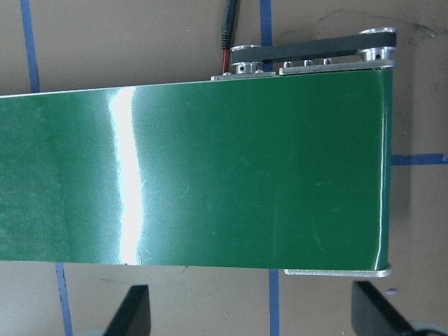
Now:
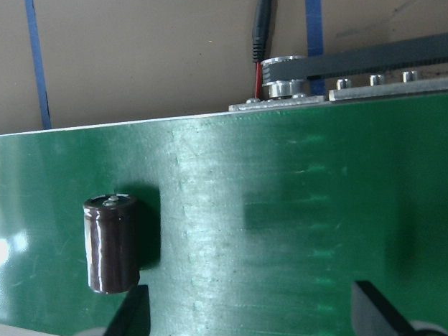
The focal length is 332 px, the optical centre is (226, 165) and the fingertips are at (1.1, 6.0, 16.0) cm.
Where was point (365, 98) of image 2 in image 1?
[301, 73]
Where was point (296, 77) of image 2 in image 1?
[255, 60]
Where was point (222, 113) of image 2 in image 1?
[207, 81]
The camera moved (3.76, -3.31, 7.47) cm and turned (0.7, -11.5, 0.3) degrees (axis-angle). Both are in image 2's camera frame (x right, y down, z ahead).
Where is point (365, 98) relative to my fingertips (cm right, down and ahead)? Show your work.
Same point in image 1: (301, 73)
Lens distortion: small
Without the rotation = (301, 73) rotated by (-0.7, 11.5, -0.3) degrees = (374, 71)
Shift in y = 71 - 98 = -27 px
Pixels from centre = 71 - 165 = -94 px
Depth = (focal length × move down - pixels from centre × move ahead) / shift = (332 × (-3.31) - (-94) × 7.47) / (-27) = (-1098.92 - (-702.18)) / (-27) = -396.74 / (-27) = 14.7 cm
Right of the camera = (x - centre x) × depth / focal length = (365 - 226) × 14.7 / 332 = 6.2 cm
Down from the camera = (y - centre y) × depth / focal length = (98 - 165) × 14.7 / 332 = -3.0 cm
Offset = (right, down, depth) - fingertips = (6.2, -3.0, 14.7) - (1.1, 6.0, 16.0) = (5.1, -9.0, -1.3) cm
If I closed now, would that point be between the fingertips? no
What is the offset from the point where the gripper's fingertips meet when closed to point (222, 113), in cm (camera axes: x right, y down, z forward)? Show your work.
Same point in image 1: (207, 81)
Lens distortion: small
Without the rotation = (207, 81) rotated by (-0.7, 11.5, -0.3) degrees = (274, 85)
Shift in x = 274 - 222 = 52 px
Pixels from centre = 274 - 226 = 48 px
Depth = (focal length × move right - pixels from centre × move ahead) / shift = (332 × 3.76 - 48 × 7.47) / 52 = (1248.32 - 358.56) / 52 = 889.76 / 52 = 17.1 cm
Right of the camera = (x - centre x) × depth / focal length = (222 - 226) × 17.1 / 332 = -0.2 cm
Down from the camera = (y - centre y) × depth / focal length = (113 - 165) × 17.1 / 332 = -2.7 cm
Offset = (right, down, depth) - fingertips = (-0.2, -2.7, 17.1) - (1.1, 6.0, 16.0) = (-1.3, -8.7, 1.1) cm
If I closed now, would that point be between the fingertips? no
